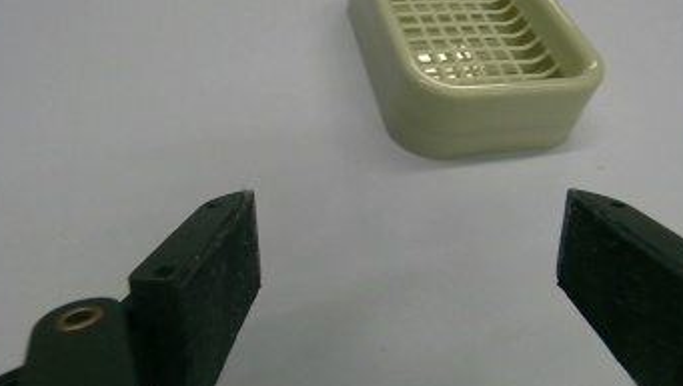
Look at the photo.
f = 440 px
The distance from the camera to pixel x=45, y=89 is 18.2 centimeters.
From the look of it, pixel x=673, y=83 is 22.0 centimeters from the camera.
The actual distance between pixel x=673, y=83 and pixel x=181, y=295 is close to 26.3 centimeters.
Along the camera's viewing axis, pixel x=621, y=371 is 12.9 centimeters out.
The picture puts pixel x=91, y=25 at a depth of 20.9 centimeters.
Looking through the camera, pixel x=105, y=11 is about 21.6 centimeters away.
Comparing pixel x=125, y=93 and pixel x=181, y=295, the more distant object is pixel x=125, y=93.
